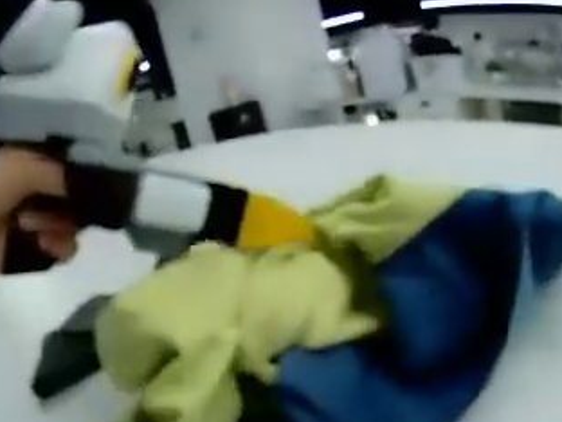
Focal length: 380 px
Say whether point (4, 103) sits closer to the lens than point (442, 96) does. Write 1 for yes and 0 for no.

1

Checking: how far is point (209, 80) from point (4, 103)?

About 285 cm.

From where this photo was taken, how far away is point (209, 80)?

About 278 cm.

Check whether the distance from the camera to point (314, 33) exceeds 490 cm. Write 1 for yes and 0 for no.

0

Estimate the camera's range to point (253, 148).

About 103 cm.

